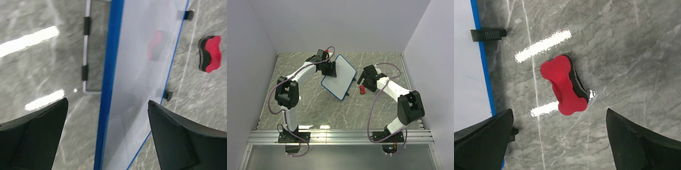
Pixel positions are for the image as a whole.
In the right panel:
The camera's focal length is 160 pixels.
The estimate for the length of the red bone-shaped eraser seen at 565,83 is 2.7 inches.
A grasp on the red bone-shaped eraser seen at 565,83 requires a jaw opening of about 1.4 inches.
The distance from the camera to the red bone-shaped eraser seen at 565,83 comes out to 7.4 inches.
